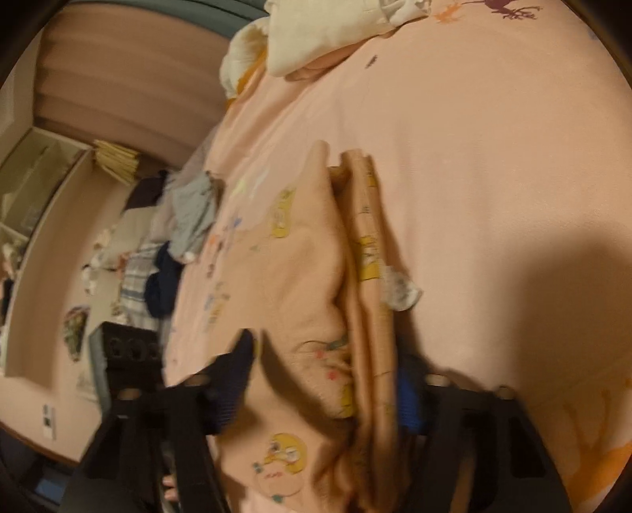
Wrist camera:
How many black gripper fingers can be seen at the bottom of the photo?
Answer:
Two black gripper fingers can be seen.
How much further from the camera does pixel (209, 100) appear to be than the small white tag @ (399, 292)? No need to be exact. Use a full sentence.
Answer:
Pixel (209, 100) is farther from the camera than the small white tag @ (399, 292) by 0.94 m.
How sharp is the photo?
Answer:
Soft and slightly blurry
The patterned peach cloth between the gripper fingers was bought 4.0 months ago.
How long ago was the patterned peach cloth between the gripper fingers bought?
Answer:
It was bought 4.0 months ago.
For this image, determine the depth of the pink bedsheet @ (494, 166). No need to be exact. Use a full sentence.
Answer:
Seen from the camera, the pink bedsheet @ (494, 166) lies at a depth of 0.08 m.
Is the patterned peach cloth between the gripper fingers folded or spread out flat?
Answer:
The patterned peach cloth is folded.
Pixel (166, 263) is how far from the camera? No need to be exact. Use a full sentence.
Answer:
From the viewpoint of this photo, pixel (166, 263) is 0.72 m away.
